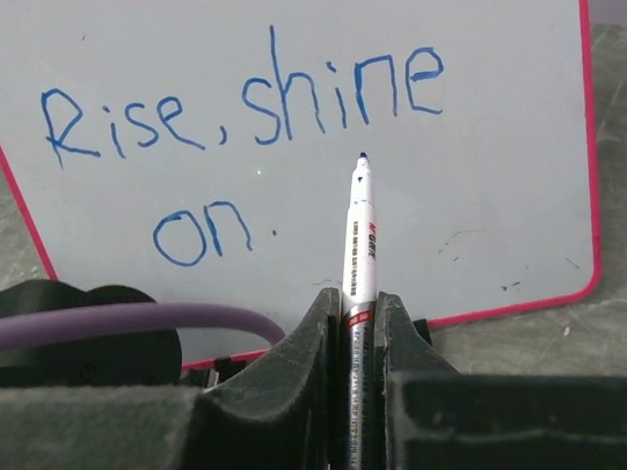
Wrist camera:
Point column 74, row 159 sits thirty-eight centimetres from the camera.
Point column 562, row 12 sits thirty-one centimetres from the camera.
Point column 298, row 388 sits eight centimetres from the camera.
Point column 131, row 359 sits twenty-two centimetres from the camera.
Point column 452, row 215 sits thirty-six centimetres from the camera.
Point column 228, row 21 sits thirty-four centimetres from the camera.
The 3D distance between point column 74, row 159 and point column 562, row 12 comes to thirty-five centimetres.
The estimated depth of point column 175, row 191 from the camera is thirty-eight centimetres.
